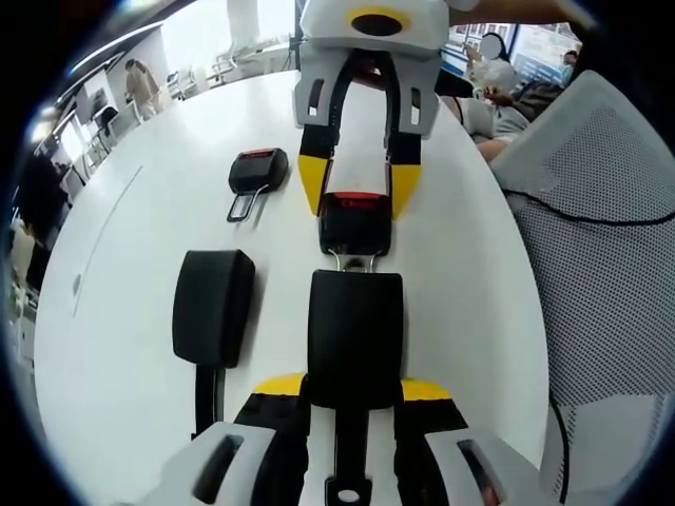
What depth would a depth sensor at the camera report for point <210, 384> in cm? 11.0 centimeters.
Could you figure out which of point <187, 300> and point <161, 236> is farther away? Point <161, 236>.
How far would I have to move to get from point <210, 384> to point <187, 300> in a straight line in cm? 5.6 centimeters.
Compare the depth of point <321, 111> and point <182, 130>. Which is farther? Point <182, 130>.
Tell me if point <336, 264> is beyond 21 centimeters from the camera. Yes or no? No.
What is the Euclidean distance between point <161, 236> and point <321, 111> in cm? 19.3 centimeters.
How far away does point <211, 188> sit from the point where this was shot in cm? 19.4 centimeters.
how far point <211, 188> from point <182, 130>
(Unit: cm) 27.4 centimeters.
